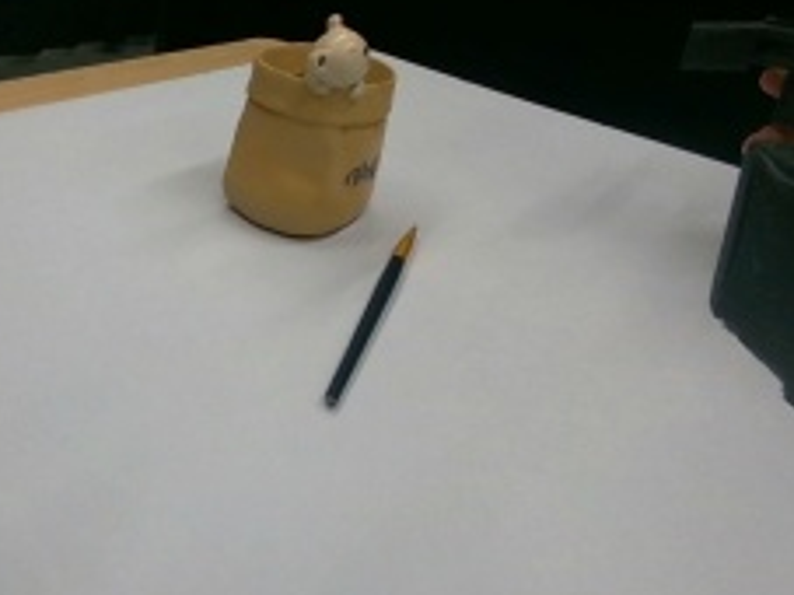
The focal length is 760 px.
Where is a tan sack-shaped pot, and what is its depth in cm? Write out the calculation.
Location: (306, 145)
Opposite edges: (285, 236), (340, 19)
Size in pixels = sqrt((340 - 285)^2 + (236 - 19)^2) = 224 px
Physical size: about 10.6 cm
Depth = focal length * physical size / size in pixels = 760 * 10.6 / 224 = 36.0 cm
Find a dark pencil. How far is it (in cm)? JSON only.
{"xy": [369, 316], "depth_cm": 31.6}
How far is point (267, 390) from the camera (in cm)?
27.2
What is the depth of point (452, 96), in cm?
64.6
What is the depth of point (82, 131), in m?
0.46
